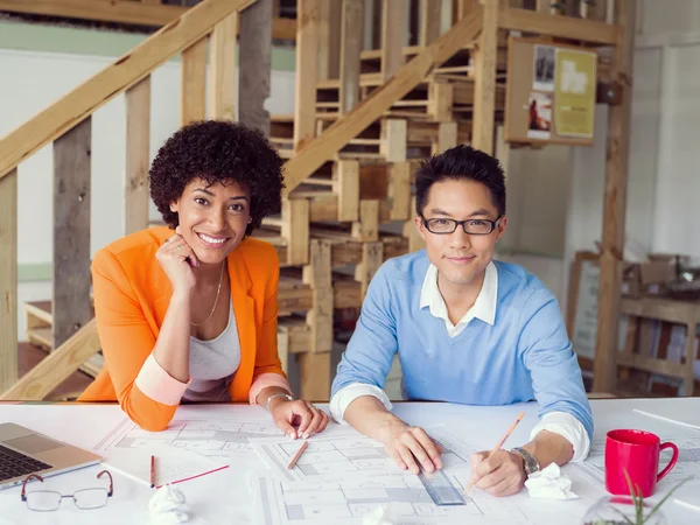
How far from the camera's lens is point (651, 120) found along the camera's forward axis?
5383 millimetres

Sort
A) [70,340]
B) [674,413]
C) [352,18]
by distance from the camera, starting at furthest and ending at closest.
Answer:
1. [352,18]
2. [70,340]
3. [674,413]

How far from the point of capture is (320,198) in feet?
11.9

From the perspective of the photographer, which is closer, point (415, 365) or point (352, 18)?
point (415, 365)

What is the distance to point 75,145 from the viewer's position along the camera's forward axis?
116 inches

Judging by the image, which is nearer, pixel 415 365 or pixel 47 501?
pixel 47 501

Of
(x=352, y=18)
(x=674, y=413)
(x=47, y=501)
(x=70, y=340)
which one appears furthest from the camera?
(x=352, y=18)

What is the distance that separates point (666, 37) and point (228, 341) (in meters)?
4.11

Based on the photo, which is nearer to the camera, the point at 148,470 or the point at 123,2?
the point at 148,470

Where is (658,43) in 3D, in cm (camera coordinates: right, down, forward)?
(192, -136, 527)

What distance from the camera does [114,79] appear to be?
118 inches

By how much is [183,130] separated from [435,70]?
2.21 meters

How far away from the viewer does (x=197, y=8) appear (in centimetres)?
316

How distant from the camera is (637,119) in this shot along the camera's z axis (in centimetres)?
546

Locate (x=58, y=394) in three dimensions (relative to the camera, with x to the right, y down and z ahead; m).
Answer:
(-1.13, 0.52, 3.29)

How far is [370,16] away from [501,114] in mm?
1772

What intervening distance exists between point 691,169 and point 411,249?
2.27 meters

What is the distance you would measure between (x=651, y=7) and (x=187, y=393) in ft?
14.2

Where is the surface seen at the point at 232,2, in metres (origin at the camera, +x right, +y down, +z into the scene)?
(-0.45, -1.00, 3.26)

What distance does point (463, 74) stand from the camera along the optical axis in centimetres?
434

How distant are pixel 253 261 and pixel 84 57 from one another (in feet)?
9.60

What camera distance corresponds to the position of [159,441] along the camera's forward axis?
1735mm

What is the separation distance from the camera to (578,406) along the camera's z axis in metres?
1.83
